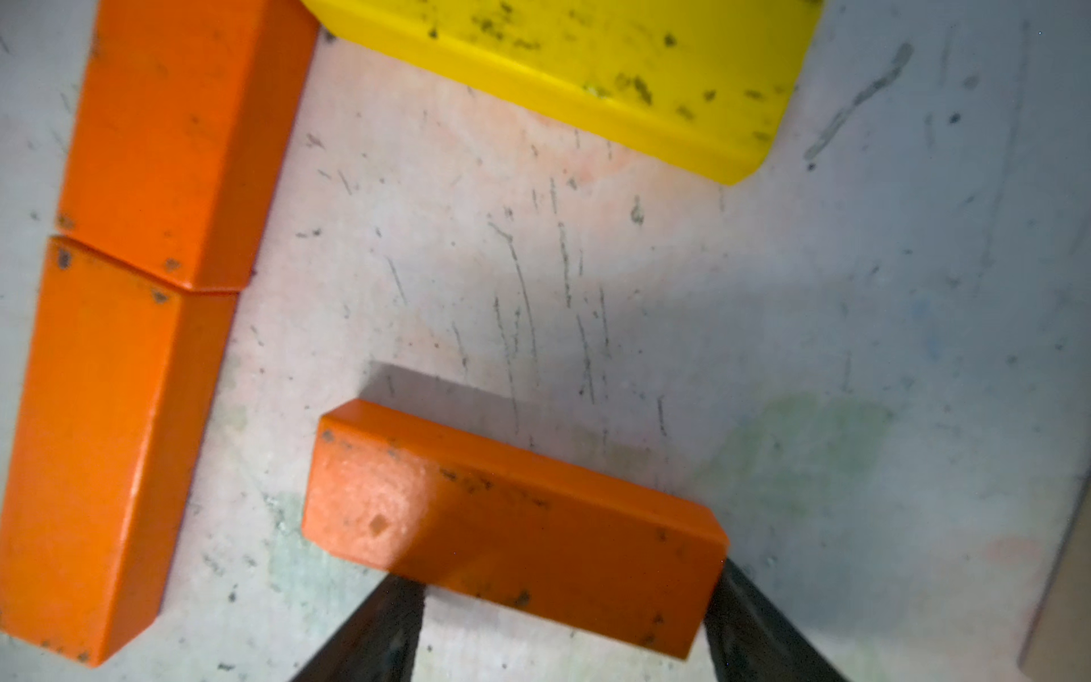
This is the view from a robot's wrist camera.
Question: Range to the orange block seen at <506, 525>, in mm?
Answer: roughly 78 mm

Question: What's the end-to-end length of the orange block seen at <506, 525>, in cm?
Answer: roughly 8.6 cm

